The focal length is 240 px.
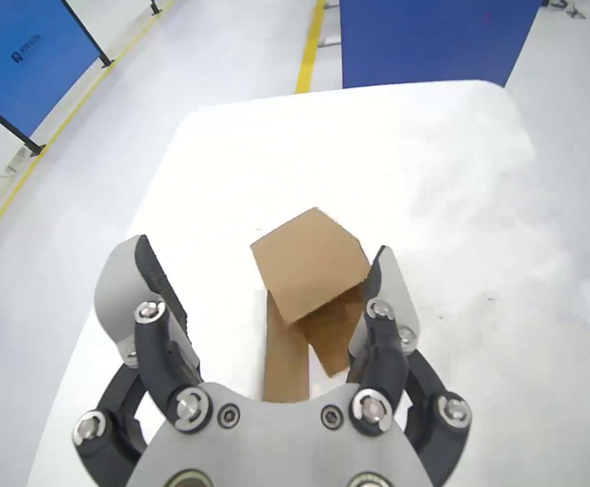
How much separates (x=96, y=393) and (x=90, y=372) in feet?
0.097

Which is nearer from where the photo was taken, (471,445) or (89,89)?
(471,445)

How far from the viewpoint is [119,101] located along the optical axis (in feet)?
6.835

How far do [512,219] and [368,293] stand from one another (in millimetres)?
283

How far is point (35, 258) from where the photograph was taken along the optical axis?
136.6 centimetres

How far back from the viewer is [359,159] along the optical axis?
0.361 m

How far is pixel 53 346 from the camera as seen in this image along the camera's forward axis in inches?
41.78

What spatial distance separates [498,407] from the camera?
0.207 meters

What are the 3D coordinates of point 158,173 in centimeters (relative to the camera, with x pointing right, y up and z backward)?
(-25.3, 12.9, -43.2)

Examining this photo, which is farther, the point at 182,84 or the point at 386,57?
the point at 182,84

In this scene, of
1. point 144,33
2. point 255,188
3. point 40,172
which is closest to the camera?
point 255,188

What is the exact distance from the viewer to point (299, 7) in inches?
90.17

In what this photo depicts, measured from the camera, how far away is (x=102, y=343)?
0.297 meters

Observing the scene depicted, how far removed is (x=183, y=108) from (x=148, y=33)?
2.133 metres

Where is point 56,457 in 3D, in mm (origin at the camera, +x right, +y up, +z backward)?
(-285, -257, -237)

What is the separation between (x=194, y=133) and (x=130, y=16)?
154.30 inches

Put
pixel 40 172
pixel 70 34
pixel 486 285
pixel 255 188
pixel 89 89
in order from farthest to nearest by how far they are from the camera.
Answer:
pixel 89 89 → pixel 70 34 → pixel 40 172 → pixel 255 188 → pixel 486 285

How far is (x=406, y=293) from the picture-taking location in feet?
0.321

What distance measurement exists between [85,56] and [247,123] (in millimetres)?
3248

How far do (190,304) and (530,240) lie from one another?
1.333ft

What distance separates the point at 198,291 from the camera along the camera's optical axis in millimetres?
310

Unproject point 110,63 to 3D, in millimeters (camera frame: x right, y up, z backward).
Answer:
(-2142, 2104, -2561)

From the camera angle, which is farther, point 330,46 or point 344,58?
point 330,46
